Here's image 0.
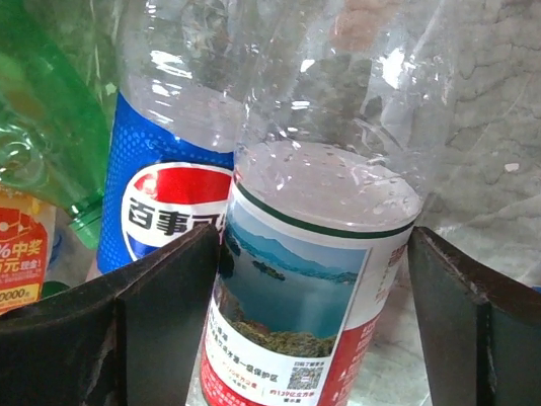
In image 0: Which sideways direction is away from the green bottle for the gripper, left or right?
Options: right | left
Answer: right
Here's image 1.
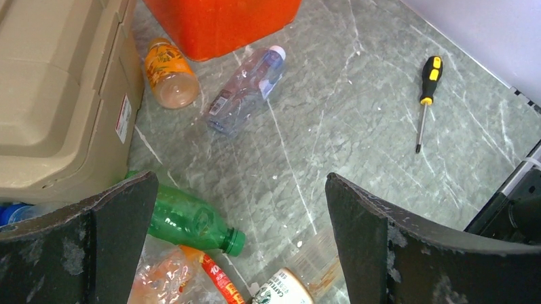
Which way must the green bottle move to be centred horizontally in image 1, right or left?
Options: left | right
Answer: right
